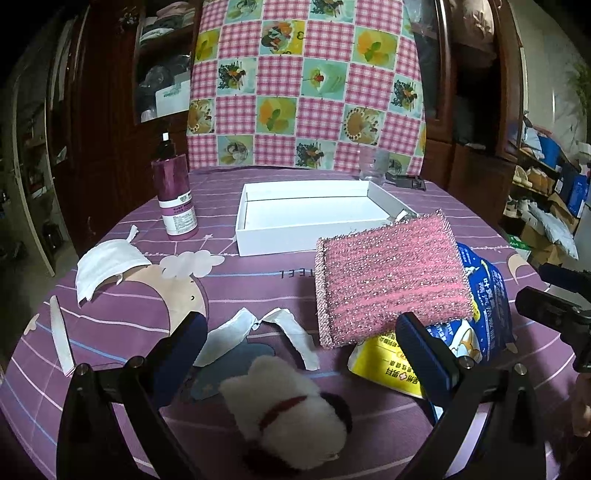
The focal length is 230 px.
[INFO] pixel <372, 129> depth estimate: 57.0 cm
[INFO] distance camera to pixel <452, 345>: 12.1 cm
[INFO] closer to viewer the purple tablecloth at pixel <240, 295> vs the plush toy at pixel <288, 410>: the plush toy
[INFO] deeper object, pixel <154, 331> vs pixel <363, 315>: pixel <154, 331>
